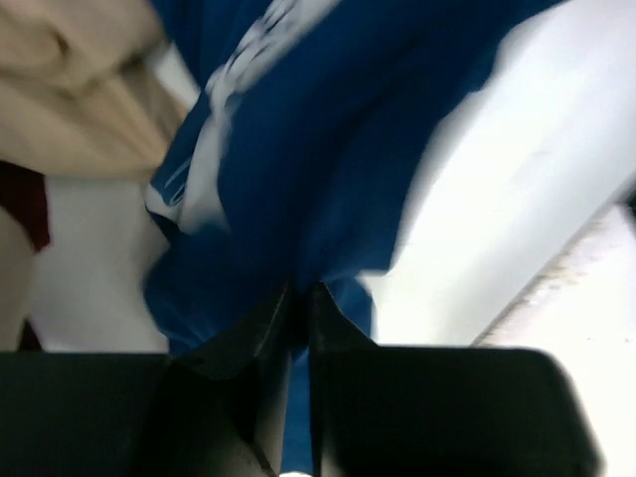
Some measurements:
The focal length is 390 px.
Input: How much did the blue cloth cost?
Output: Can't tell from the photo.
Input: What's the spatial distance between the surface at <603, 32> and the surface at <537, 45> in centimeters?
Output: 5.7
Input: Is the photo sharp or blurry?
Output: Blurry.
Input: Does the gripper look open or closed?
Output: Closed, or nearly so.
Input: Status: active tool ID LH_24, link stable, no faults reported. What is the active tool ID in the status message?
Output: LH_24
